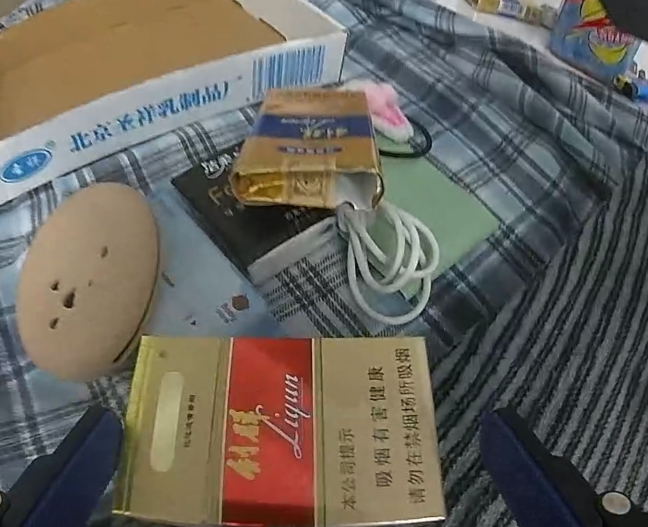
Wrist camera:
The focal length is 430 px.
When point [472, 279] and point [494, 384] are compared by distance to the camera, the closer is point [494, 384].
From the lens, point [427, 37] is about 32 cm away.
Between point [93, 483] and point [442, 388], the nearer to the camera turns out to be point [93, 483].
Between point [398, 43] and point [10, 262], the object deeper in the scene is point [398, 43].
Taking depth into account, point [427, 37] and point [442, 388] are 29 cm apart.
